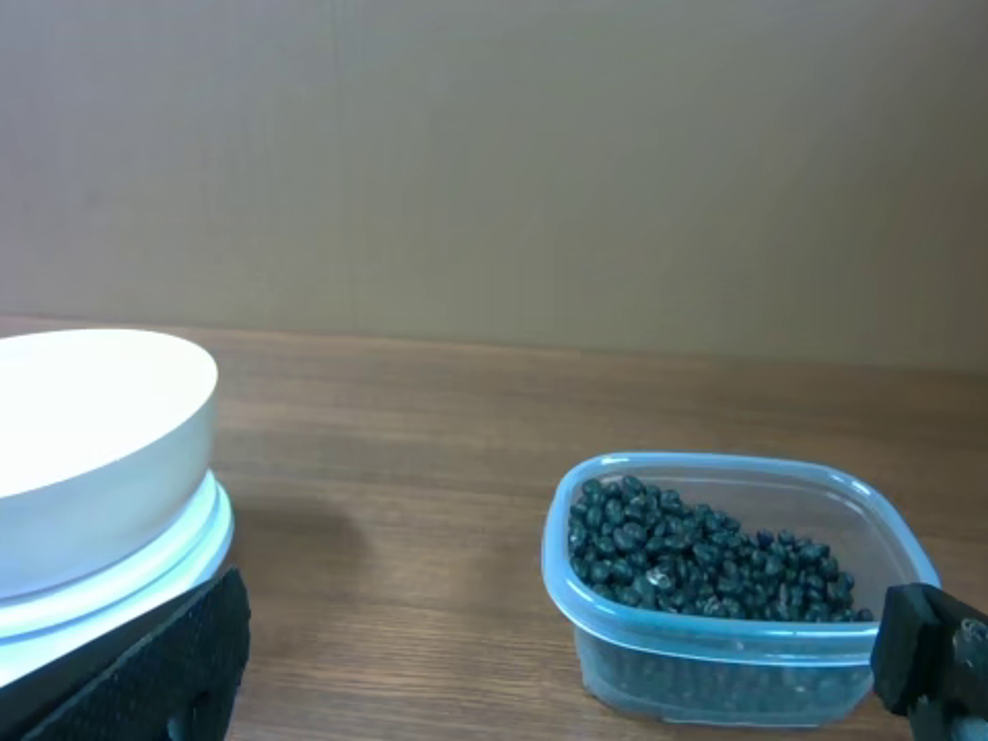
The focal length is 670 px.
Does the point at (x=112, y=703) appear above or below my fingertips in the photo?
Below.
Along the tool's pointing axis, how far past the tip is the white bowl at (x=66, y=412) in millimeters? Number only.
250
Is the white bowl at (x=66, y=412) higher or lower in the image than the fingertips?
Higher.
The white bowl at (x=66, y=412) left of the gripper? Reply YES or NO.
YES.
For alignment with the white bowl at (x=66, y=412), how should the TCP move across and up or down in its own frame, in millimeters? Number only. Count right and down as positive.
-283, 103
